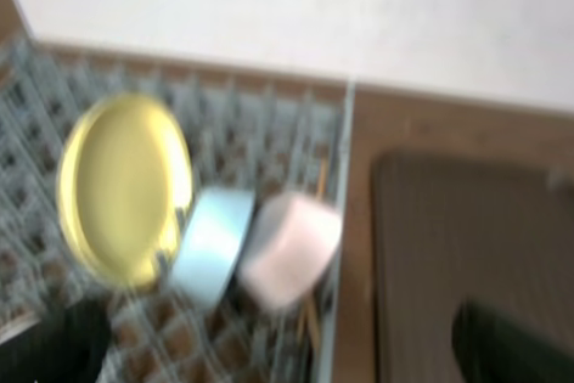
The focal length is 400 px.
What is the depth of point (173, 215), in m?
0.436
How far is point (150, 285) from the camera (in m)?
0.429
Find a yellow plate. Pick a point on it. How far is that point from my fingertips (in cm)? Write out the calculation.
Where the fingertips would meet: pixel (276, 317), depth ≈ 9.5 cm
Yellow plate: pixel (124, 190), depth ≈ 38.8 cm
Ahead = object depth − fingertip depth = 38.8 − 9.5 = 29.3 cm
Right of the fingertips ≈ -15.2 cm
Down from the fingertips ≈ -2.2 cm
Distance = √(ahead² + right² + down²) = √(29.3² + (-15.2)² + (-2.2)²) = 33.1 cm
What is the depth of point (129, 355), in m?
0.378
